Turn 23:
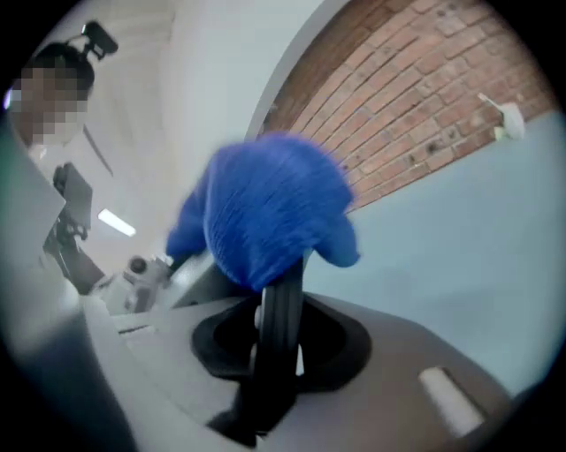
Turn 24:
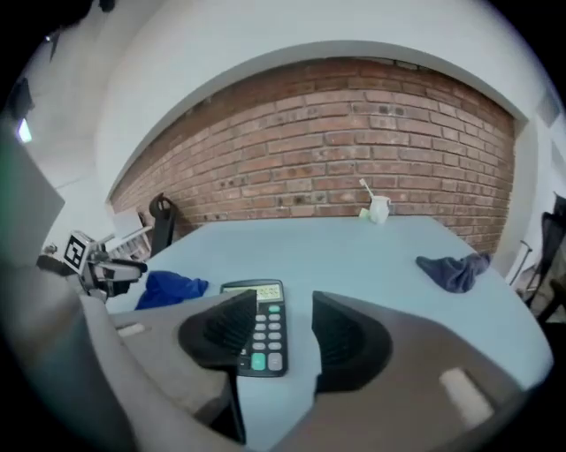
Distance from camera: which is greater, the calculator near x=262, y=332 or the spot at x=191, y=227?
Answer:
The spot at x=191, y=227.
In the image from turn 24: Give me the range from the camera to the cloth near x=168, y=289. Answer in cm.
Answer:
23.6cm.
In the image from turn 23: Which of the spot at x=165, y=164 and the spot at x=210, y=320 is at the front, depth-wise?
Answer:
The spot at x=210, y=320.
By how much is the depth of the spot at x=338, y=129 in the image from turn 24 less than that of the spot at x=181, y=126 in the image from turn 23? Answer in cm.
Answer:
50.8cm.
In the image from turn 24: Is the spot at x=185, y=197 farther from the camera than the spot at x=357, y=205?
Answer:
Yep.
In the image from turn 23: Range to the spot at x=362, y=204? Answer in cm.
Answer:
60.1cm.
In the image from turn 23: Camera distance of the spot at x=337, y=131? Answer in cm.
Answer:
47.6cm.
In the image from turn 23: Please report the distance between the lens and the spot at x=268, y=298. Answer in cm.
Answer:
7.6cm.
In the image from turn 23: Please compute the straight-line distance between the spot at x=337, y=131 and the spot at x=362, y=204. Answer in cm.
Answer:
35.9cm.
